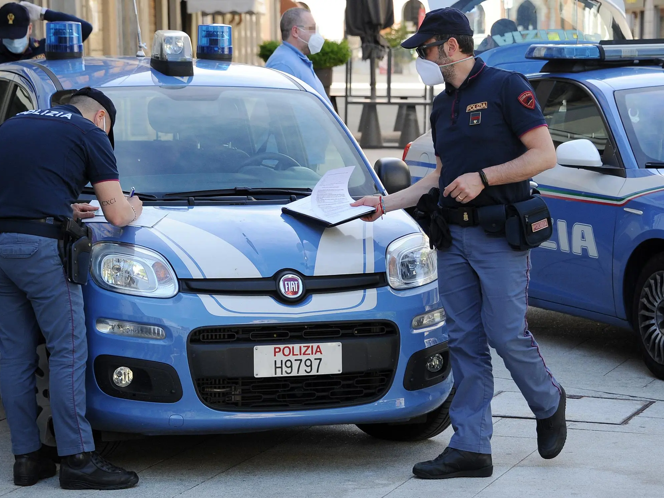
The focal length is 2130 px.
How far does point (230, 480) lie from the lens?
27.3 ft

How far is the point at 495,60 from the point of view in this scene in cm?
1622

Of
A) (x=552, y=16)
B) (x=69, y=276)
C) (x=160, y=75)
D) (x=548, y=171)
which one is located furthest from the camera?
(x=552, y=16)

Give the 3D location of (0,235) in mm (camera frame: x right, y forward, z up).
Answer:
(-1231, 7919, 50)

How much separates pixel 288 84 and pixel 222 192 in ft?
5.60

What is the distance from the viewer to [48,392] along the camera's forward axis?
8307 millimetres

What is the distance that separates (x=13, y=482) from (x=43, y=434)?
0.73 feet

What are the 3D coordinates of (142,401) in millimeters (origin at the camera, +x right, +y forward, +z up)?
(-704, 7942, -570)

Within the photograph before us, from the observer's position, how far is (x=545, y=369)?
838 cm

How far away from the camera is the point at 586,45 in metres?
13.1

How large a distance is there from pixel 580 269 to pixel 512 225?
14.4ft

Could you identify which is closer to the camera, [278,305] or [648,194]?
[278,305]

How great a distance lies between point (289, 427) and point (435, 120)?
1.37m

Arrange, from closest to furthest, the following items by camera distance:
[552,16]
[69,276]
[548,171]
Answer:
[69,276], [548,171], [552,16]

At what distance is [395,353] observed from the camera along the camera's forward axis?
27.1ft

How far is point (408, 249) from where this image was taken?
862cm

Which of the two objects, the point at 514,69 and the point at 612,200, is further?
the point at 514,69

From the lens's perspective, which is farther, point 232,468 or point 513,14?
point 513,14

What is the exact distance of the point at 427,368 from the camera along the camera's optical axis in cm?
848

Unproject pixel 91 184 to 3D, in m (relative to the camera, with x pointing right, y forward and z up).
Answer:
(-0.97, 8.60, 0.26)

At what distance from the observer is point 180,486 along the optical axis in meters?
8.16

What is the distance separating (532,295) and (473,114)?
5.14 m

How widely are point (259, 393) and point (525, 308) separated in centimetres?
109
